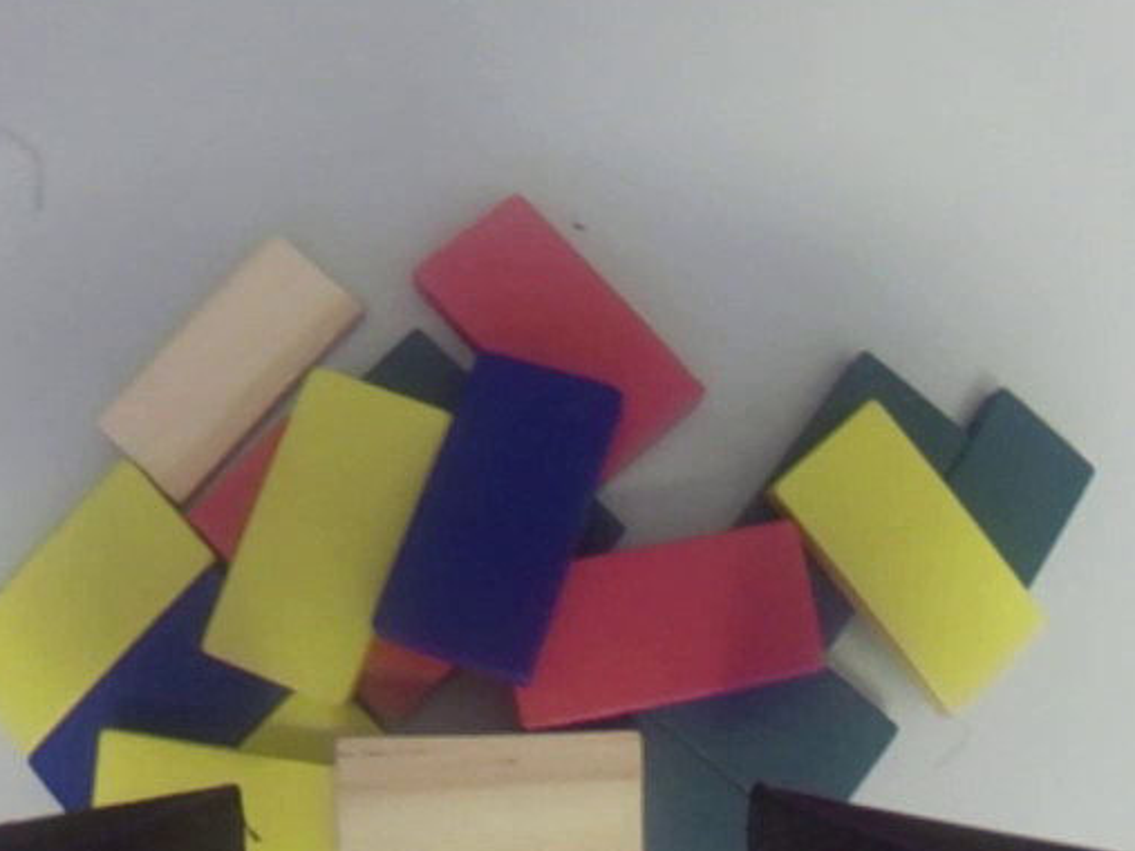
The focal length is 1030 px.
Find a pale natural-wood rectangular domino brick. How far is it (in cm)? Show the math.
Position in the image: (274, 314)
Opposite edges: (136, 463), (317, 270)
Apparent size = √((317 - 136)² + (463 - 270)²) = 265 px
Physical size ≈ 3.9 cm
Distance from the camera = focal length · physical size / apparent size = 1030 · 3.9 / 265 = 15.2 cm
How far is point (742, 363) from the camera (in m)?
0.151
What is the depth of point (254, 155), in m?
0.156
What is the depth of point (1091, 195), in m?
0.157
